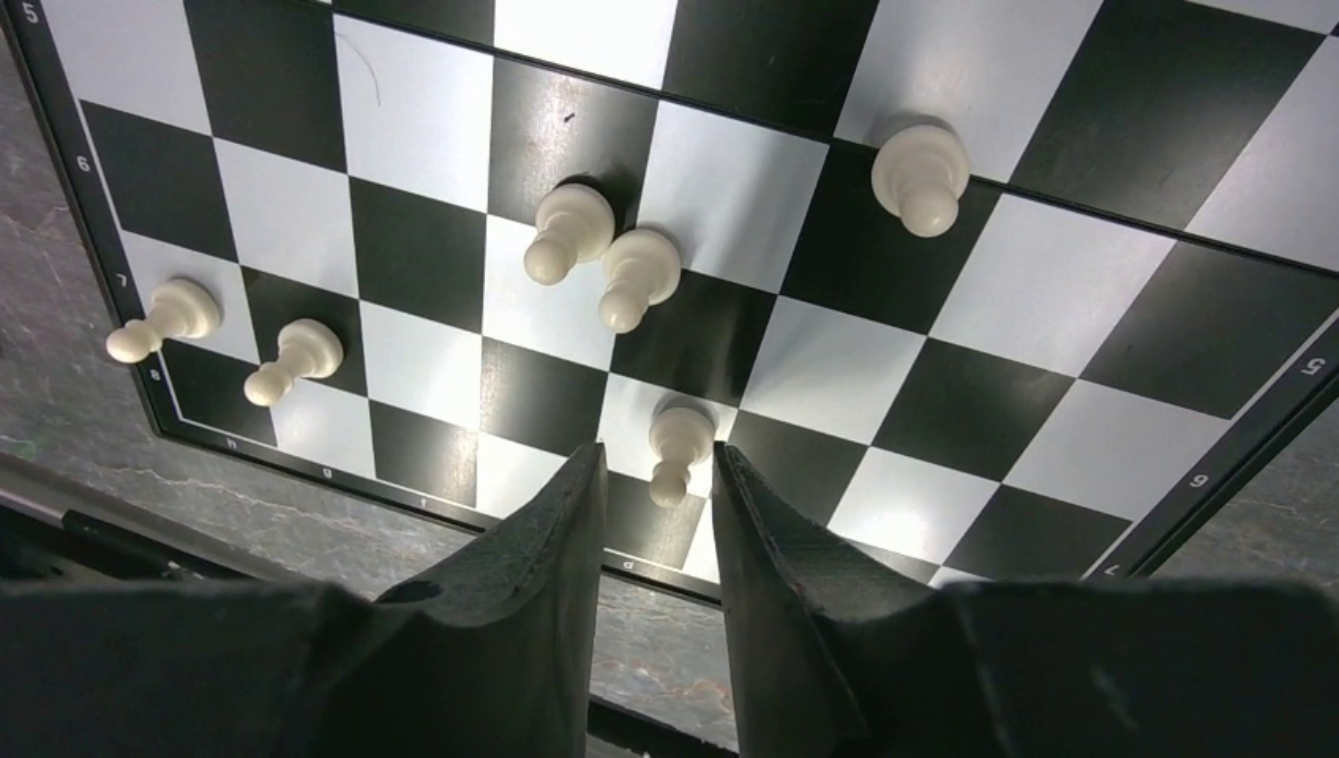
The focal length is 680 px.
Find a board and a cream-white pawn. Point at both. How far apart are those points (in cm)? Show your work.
Board: pixel (1006, 390), depth ≈ 14.2 cm
Cream-white pawn: pixel (573, 217), depth ≈ 13.0 cm
Difference across the image ≈ 9.5 cm
Depth difference = 14.2 − 13.0 = 1.2 cm
Total distance = √(difference across the image² + depth difference²) = √(9.5² + 1.2²) = 9.6 cm
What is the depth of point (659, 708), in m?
0.28
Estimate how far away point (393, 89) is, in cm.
13.1
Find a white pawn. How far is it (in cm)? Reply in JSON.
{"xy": [183, 311], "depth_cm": 16.8}
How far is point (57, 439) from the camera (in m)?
0.25
